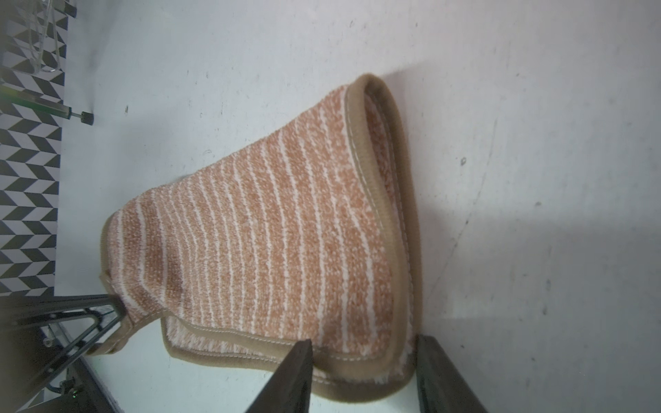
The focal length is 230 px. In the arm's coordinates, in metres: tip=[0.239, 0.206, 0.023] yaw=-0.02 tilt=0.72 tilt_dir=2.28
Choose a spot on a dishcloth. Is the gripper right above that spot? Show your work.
Dishcloth: pixel (268, 243)
Where the gripper would land: (348, 344)
Offset right in the picture ≈ -0.046 m
Offset up in the picture ≈ 0.036 m
Picture right, in the arm's axes = (cos(yaw), sin(yaw)) = (cos(-0.02), sin(-0.02)) = (1.000, -0.020)
Picture up, in the arm's axes = (-sin(yaw), cos(yaw)) = (0.020, 1.000)
Move = offset right * picture right + offset up * picture up = -0.046 * (1.000, -0.020) + 0.036 * (0.020, 1.000) = (-0.045, 0.037) m
Target = tip + move = (0.239, 0.206) + (-0.045, 0.037) = (0.194, 0.243) m
Length of the move = sqrt((-0.045)^2 + 0.037^2) = 0.058 m
Lined up (within 0.02 m)? 0.058 >= 0.02, so no
